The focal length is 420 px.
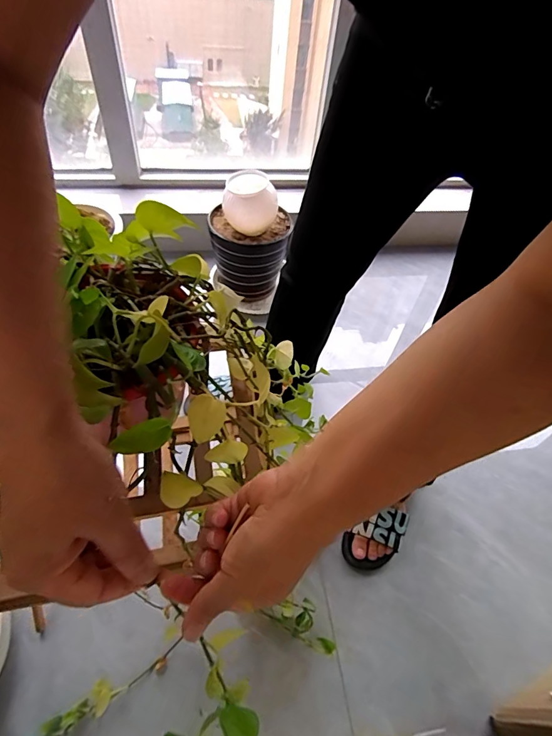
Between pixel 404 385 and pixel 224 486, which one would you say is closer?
pixel 404 385

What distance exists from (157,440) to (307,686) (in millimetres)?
636

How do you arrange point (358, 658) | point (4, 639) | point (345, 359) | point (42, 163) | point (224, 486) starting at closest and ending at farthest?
point (42, 163) → point (224, 486) → point (4, 639) → point (358, 658) → point (345, 359)

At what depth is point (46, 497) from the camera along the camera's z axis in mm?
199

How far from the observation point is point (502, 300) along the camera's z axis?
0.256 meters

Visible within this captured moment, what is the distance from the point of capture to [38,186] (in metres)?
0.236

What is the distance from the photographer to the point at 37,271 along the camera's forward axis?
228 millimetres

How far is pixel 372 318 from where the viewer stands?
54.37 inches

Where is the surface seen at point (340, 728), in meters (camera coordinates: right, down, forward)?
(0.103, 0.571, 0.666)

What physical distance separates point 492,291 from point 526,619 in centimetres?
81.2

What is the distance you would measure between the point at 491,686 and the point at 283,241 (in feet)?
3.474

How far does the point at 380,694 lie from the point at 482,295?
2.400ft

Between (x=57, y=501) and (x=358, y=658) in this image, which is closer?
(x=57, y=501)

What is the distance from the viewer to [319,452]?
0.279 m

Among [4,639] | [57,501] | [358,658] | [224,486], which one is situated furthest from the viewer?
[358,658]

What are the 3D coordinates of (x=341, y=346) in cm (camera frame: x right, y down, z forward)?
(18.9, -6.3, 121.6)

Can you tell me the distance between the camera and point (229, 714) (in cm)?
37.9

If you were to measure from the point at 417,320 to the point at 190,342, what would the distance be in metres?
1.145

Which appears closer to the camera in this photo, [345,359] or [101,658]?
[101,658]

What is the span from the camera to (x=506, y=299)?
0.253m

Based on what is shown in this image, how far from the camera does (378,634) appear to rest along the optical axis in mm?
755

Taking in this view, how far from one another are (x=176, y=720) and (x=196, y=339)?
0.652 metres

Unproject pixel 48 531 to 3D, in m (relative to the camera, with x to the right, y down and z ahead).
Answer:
(-0.109, 0.078, 0.201)
